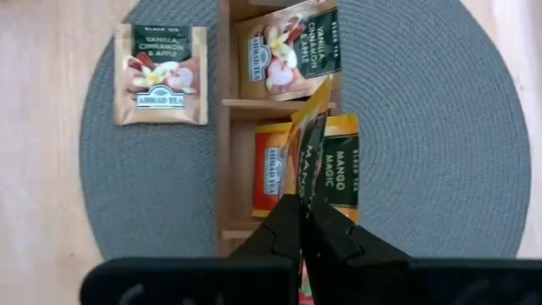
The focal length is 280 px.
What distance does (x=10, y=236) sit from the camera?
0.181m

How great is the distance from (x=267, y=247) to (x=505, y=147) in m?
0.275

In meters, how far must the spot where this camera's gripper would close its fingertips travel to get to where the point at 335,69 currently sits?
0.094

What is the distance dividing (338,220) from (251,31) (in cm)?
16.3

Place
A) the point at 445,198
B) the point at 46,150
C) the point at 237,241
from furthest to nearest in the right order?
the point at 445,198, the point at 46,150, the point at 237,241

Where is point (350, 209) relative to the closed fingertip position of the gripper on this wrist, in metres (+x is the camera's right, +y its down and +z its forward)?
(0.032, 0.012, 0.042)

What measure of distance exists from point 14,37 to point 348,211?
0.255m

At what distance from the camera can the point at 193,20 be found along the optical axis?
0.213 metres

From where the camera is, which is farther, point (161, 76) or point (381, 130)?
point (381, 130)

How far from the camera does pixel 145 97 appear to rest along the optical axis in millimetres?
197

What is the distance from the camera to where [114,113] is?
0.645 ft

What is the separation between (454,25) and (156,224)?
303 millimetres

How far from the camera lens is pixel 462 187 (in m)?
0.230

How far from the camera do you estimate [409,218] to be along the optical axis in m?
0.220

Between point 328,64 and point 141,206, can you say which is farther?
point 141,206

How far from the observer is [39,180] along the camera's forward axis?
18.7cm

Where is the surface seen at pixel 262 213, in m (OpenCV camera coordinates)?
(-0.007, 0.041, 0.191)

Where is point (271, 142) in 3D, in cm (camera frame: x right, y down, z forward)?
(-0.1, -0.8, 19.2)

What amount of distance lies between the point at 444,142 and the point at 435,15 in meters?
0.116

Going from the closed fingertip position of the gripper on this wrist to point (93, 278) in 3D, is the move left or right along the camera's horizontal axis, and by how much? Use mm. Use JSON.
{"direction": "left", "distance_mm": 34}

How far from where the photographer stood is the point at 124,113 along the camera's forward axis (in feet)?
0.639

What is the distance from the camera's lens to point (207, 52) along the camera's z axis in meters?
0.210

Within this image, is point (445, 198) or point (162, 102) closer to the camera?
point (162, 102)

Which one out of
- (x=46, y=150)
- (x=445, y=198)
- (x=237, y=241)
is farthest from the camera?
(x=445, y=198)

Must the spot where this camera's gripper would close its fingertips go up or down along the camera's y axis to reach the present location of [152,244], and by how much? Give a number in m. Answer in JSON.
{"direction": "down", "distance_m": 0.045}

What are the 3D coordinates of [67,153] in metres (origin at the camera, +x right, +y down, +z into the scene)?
(-0.144, 0.000, 0.191)

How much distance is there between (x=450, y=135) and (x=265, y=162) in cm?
16.4
